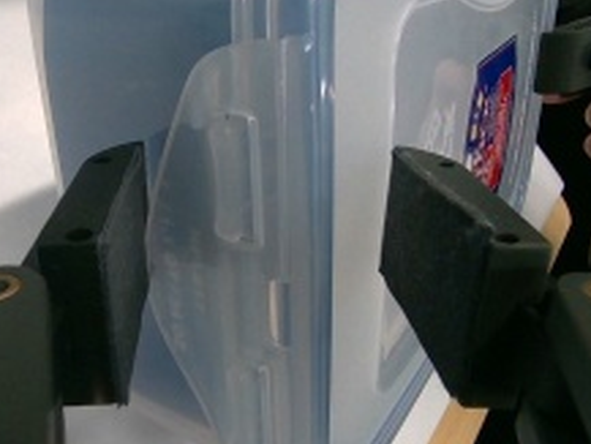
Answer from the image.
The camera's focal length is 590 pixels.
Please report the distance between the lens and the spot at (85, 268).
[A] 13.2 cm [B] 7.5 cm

B

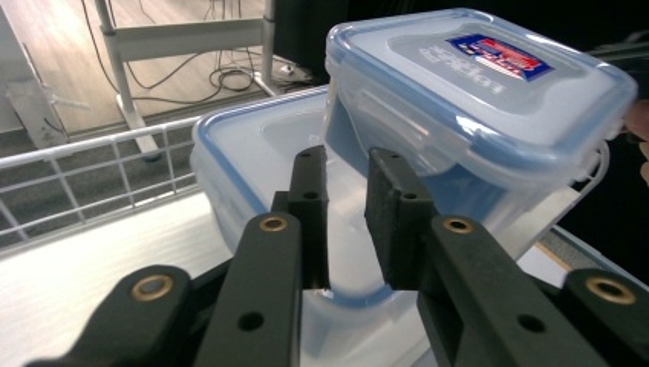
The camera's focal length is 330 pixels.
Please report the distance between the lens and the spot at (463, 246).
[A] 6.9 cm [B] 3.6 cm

A

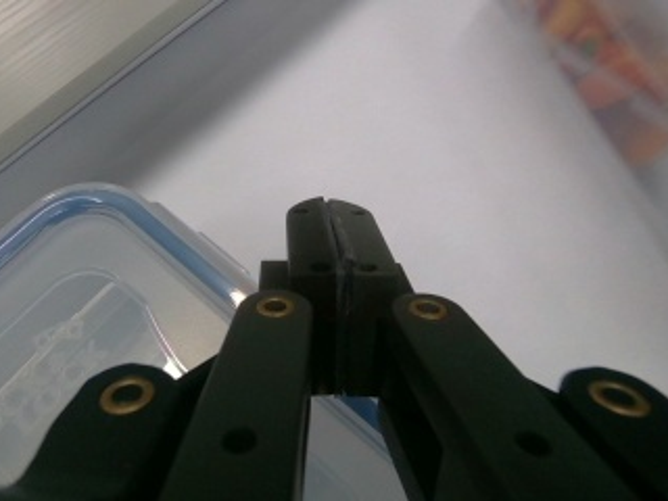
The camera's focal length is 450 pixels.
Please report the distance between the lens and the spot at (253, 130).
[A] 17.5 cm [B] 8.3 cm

A

